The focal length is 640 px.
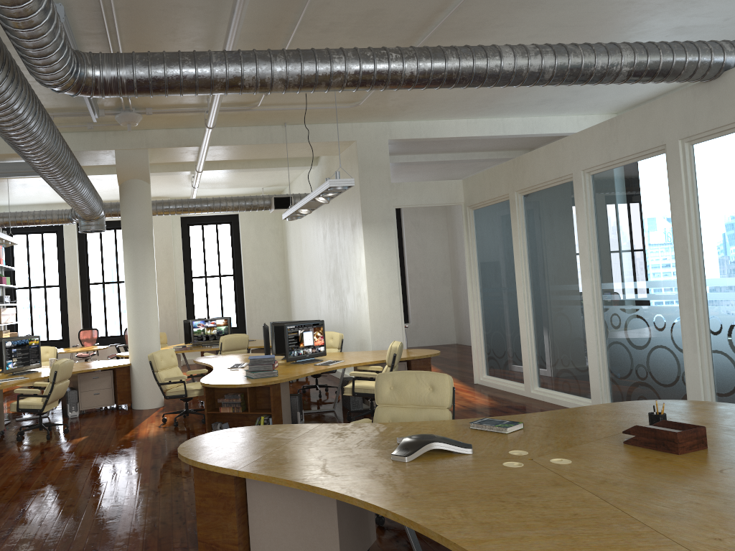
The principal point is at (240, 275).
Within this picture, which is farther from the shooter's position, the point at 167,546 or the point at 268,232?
the point at 268,232

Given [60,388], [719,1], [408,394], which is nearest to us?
[408,394]

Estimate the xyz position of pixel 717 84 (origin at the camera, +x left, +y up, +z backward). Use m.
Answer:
(-4.30, 1.72, -5.74)

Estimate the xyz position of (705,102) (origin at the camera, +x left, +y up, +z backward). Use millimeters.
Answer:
(-4292, 1594, -5876)

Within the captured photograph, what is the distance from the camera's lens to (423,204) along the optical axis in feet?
34.7

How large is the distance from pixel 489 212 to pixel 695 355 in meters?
4.26

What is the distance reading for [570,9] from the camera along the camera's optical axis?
6.58 metres

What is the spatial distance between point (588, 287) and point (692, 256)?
5.10 feet

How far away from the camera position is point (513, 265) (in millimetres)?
9411

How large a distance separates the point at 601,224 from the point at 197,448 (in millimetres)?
5895

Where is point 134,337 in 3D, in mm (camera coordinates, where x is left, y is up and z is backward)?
(1703, -1000, -10249)

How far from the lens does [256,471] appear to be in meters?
3.47

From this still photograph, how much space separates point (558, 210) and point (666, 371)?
2.48 meters

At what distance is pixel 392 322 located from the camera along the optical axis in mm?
10422

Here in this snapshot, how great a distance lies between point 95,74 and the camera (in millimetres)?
4953

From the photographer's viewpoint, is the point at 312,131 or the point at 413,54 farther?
the point at 312,131

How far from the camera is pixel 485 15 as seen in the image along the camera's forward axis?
659cm

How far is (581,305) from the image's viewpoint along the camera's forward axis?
7.93m

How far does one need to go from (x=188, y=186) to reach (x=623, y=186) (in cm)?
1006

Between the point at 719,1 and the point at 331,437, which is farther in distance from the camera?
the point at 719,1

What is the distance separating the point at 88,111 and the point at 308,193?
5.66 meters

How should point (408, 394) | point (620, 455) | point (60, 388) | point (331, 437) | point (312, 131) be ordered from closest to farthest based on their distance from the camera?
point (620, 455), point (331, 437), point (408, 394), point (60, 388), point (312, 131)

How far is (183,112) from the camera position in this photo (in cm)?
914
